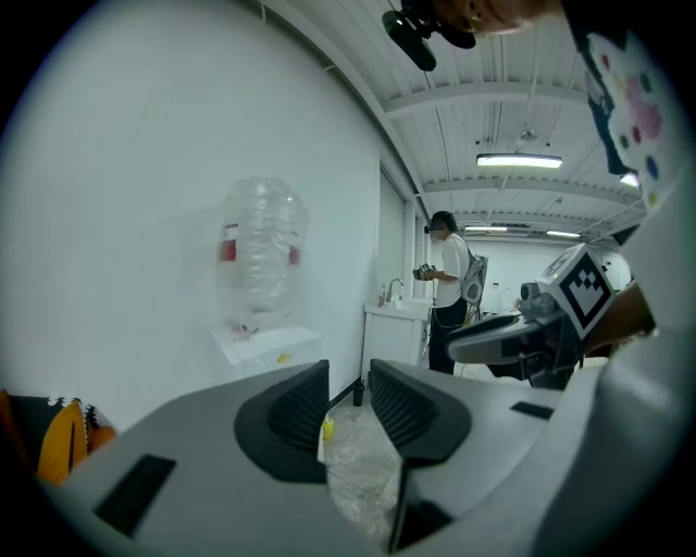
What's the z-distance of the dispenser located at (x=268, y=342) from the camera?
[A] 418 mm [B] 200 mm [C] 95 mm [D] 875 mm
A
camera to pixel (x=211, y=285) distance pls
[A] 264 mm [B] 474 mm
B
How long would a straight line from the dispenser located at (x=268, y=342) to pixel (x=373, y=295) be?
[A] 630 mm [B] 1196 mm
B
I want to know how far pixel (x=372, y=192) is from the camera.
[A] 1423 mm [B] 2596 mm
A
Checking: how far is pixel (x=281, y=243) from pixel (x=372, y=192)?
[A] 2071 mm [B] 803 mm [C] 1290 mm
C
